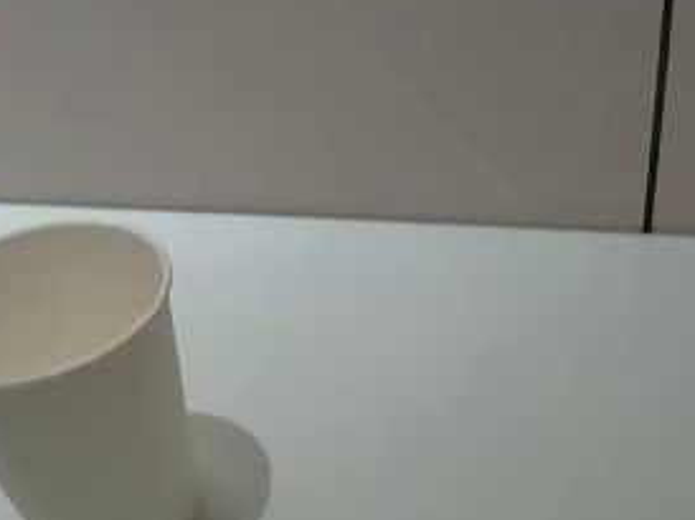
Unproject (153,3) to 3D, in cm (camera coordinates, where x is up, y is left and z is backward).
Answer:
(12.6, 9.5, -50.4)

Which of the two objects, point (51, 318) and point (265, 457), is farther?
point (265, 457)

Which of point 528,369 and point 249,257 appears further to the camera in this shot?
point 249,257

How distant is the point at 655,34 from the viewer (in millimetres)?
450

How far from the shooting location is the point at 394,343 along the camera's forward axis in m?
0.460

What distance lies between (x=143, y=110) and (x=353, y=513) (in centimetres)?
26.4

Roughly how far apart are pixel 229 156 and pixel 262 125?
29 millimetres

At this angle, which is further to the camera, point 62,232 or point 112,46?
point 112,46

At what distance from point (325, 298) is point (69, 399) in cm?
19.9

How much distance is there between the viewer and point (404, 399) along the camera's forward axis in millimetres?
432

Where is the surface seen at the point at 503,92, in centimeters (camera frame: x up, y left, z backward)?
(8.0, -7.5, -48.7)

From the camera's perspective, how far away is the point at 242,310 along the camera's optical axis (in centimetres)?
49.4

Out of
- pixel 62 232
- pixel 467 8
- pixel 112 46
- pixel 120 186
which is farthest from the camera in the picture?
pixel 120 186

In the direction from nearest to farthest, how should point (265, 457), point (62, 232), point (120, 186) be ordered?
point (62, 232) → point (265, 457) → point (120, 186)

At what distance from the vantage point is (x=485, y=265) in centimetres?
49.7

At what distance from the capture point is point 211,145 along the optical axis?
54.8cm

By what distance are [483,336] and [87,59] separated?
254mm

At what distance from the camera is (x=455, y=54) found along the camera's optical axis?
48.1cm

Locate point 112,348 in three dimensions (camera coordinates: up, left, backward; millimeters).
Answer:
(-28, 73, -313)

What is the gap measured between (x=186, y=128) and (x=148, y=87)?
2.9 cm

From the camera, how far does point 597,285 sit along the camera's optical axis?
47.5 centimetres

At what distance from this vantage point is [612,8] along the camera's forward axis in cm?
44.8
